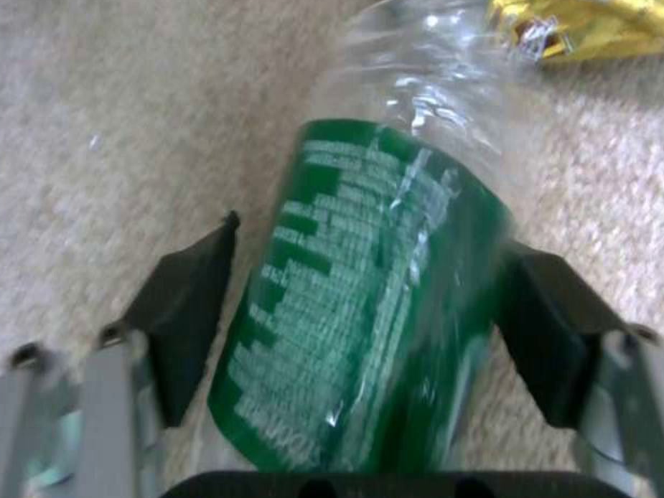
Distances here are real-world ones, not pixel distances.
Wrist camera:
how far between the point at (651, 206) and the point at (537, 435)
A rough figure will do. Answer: 74 millimetres
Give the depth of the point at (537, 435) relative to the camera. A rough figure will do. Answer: 120 millimetres
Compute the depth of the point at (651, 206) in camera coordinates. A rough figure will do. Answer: 124 millimetres
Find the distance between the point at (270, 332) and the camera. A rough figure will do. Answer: 94 millimetres
